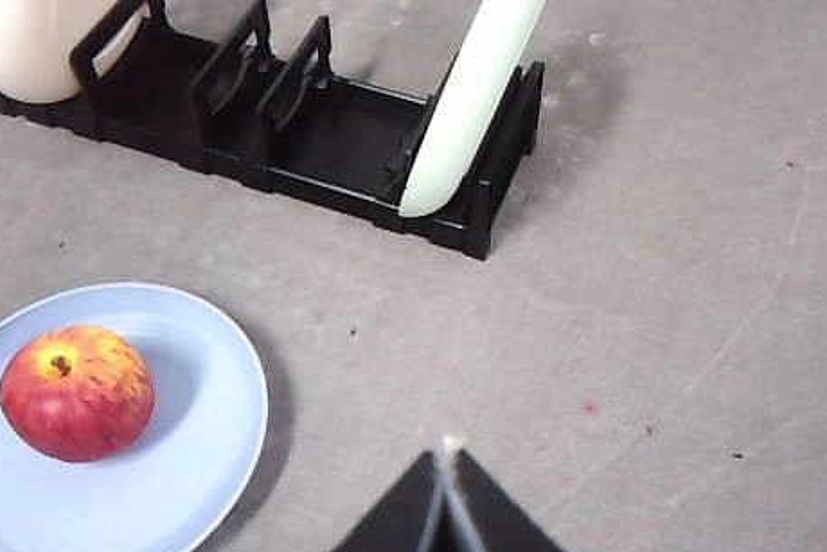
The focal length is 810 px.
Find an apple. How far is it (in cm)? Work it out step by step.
Pixel: (78, 391)
Edge pixels: (76, 324), (76, 461)
Apparent size = 461 - 324 = 137 px
Physical size: about 7.3 cm
Depth = focal length * physical size / apparent size = 810 * 7.3 / 137 = 43.2 cm
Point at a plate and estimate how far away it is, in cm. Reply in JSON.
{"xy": [130, 504], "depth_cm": 46.2}
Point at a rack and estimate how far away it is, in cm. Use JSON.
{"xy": [308, 121], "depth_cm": 61.2}
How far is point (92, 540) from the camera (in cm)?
45.0
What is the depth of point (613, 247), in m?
0.56
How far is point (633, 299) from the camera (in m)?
0.54
